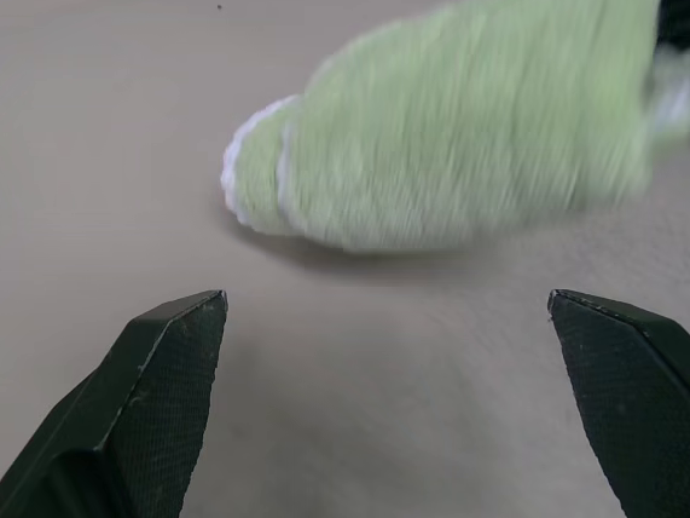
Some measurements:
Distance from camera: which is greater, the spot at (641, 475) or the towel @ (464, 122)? I think the towel @ (464, 122).
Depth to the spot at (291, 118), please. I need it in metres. Depth: 0.153 metres.
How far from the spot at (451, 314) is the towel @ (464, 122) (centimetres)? Roughly 7.5 centimetres.
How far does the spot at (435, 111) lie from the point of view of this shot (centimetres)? 12.0 centimetres or so.
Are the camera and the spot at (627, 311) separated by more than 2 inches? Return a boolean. True
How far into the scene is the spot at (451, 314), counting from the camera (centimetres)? I'd estimate 16.9 centimetres.
